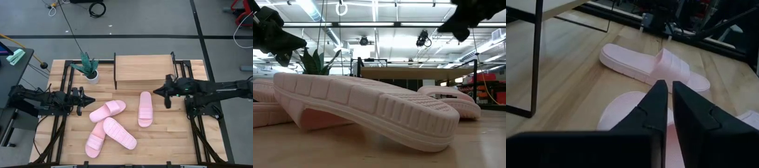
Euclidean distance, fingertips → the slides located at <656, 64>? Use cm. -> About 32.1cm.
